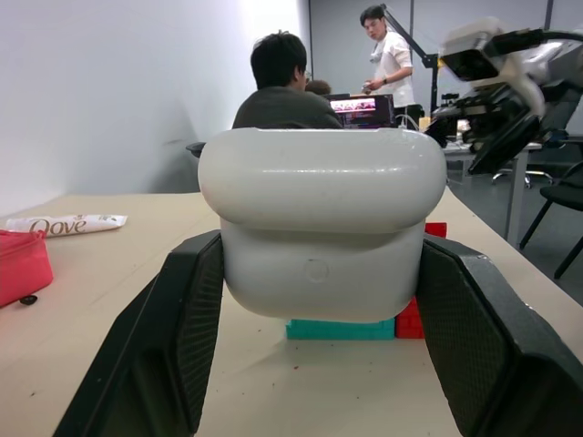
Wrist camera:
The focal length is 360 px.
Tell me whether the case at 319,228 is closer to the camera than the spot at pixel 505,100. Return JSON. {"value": true}
